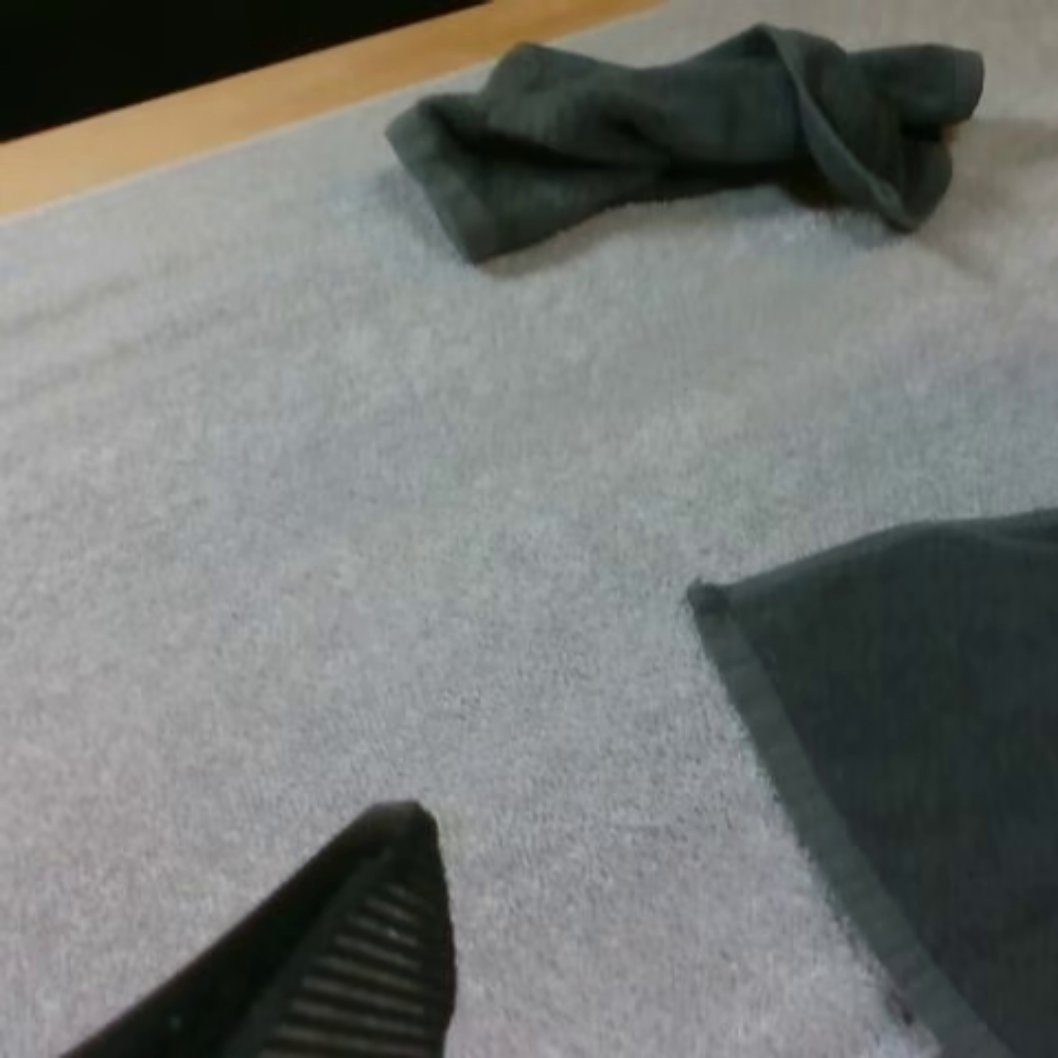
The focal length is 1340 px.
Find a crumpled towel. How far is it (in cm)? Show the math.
Location: (686, 122)
Endpoints: (399, 159), (968, 118)
Span in the image = √((968 - 399)² + (159 - 118)²) = 570 px
Real span ≈ 26.4 cm
Depth = focal length × real span / span in the image = 1340 × 26.4 / 570 = 62.1 cm
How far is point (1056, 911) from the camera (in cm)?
38.7
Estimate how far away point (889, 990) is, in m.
0.373
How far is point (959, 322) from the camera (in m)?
0.564
